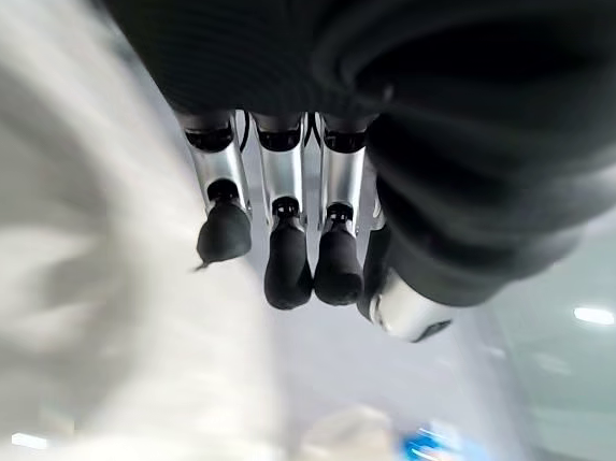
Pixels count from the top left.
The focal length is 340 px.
What's the range from the camera to the spot at pixel [276, 285]? Answer: about 123 millimetres
What's the range from the camera to the spot at pixel [29, 98]? Answer: about 142 millimetres
What's the range from the camera to the spot at pixel [213, 115]? Answer: about 110 millimetres
What's the range from the camera to the spot at pixel [48, 23]? Answer: about 156 millimetres
What's the range from the camera to the spot at pixel [57, 114]? Answer: about 152 millimetres
